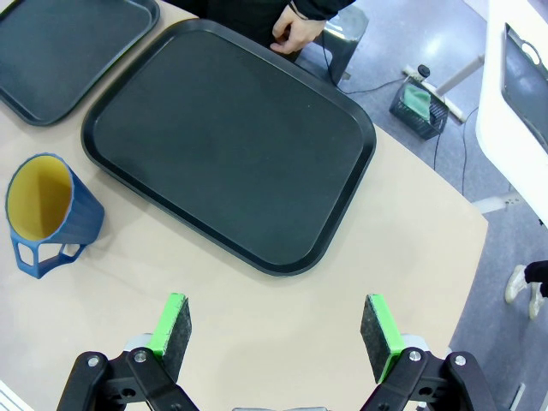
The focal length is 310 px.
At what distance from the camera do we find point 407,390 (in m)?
0.071

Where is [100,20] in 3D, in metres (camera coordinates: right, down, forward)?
(-0.275, -0.301, 0.364)

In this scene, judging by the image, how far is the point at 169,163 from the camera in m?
0.352

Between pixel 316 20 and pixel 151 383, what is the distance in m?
0.545

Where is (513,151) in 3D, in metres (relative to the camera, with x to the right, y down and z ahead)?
(0.513, -0.130, 0.518)

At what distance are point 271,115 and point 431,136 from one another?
1404 mm

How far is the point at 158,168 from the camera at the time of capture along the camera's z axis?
13.71 inches

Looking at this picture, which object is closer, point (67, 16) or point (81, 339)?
point (81, 339)

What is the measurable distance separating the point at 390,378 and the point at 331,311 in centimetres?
30.1

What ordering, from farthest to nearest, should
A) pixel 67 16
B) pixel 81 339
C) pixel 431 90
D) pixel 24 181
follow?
pixel 431 90, pixel 67 16, pixel 81 339, pixel 24 181

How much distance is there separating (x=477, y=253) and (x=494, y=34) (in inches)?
26.07

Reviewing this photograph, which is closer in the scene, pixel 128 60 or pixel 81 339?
pixel 81 339

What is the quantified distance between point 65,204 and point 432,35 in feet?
7.662

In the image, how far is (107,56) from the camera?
35.7 centimetres

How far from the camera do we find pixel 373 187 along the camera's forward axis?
1.345 ft

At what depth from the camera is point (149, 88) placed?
363 mm

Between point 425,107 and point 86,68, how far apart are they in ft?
5.109

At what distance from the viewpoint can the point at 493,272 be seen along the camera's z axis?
148.9cm

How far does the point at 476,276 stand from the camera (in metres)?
1.453

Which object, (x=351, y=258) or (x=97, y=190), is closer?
(x=97, y=190)

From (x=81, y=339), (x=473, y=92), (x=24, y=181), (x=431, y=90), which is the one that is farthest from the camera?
(x=473, y=92)

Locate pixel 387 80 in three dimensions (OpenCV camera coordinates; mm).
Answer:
(625, -727, 1545)

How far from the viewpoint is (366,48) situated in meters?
1.564
